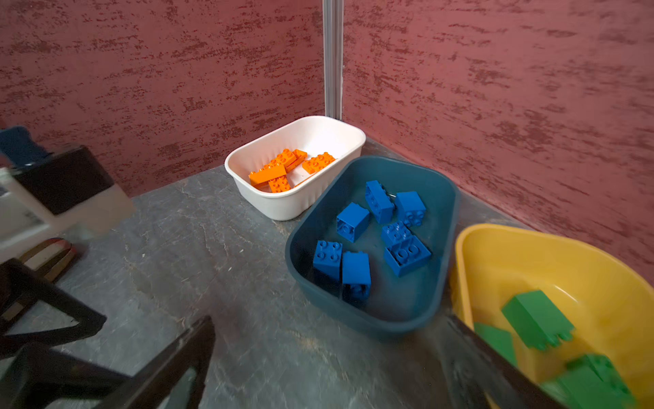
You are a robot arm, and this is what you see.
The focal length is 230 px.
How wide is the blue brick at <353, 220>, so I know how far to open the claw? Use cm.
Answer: 4.2 centimeters
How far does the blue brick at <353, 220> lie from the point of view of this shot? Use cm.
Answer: 32.4 centimeters
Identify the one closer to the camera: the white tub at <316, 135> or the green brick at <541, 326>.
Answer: The green brick
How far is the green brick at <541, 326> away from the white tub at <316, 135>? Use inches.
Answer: 17.6 inches
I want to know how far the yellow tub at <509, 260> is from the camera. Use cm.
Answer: 28.1 centimeters
